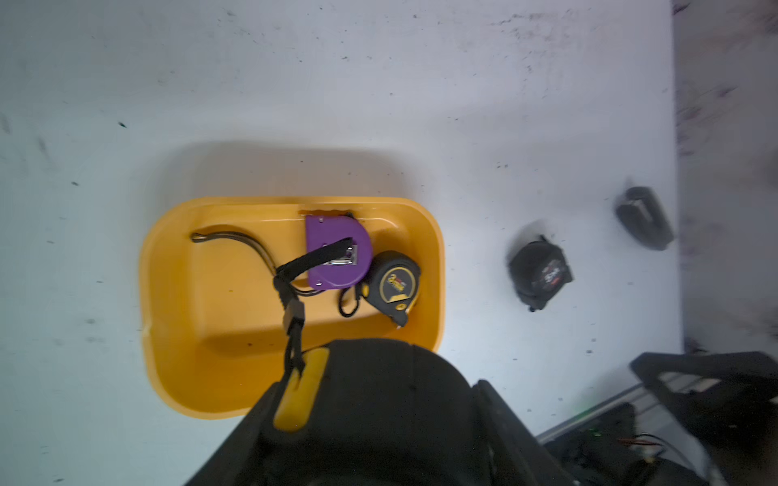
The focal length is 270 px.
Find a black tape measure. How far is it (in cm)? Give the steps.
Pixel: (541, 274)
Opposite edges: (516, 292), (561, 249)
Span in pixels = sqrt((561 - 516)^2 + (292 - 249)^2) = 62 px
Physical span ≈ 7.5 cm
Distance = focal length * physical span / span in pixels = 270 * 7.5 / 62 = 32.7 cm
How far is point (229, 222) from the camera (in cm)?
26.0
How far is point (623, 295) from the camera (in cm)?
44.4
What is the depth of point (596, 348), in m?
0.433
